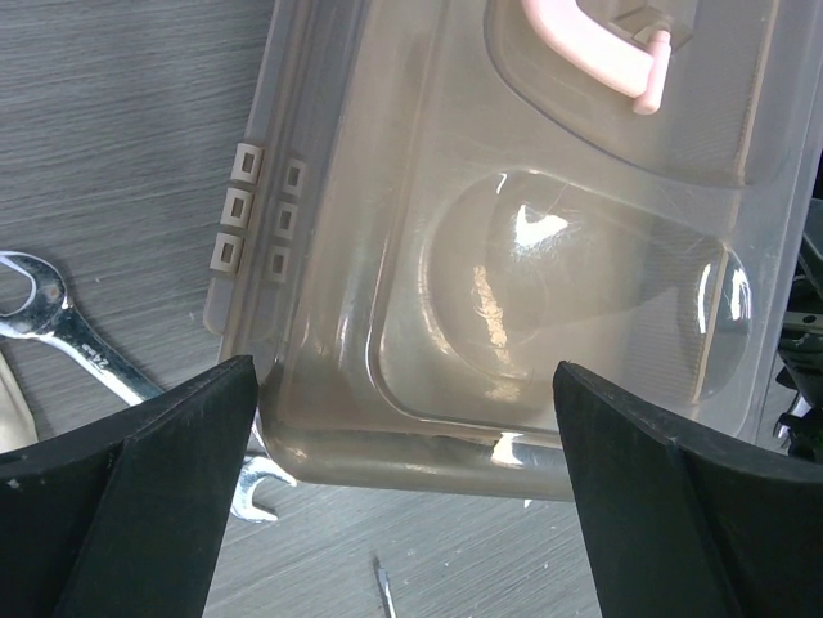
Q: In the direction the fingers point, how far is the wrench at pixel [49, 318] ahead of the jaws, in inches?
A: 3.6 inches
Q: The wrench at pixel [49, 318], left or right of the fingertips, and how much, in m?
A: Left 0.203 meters
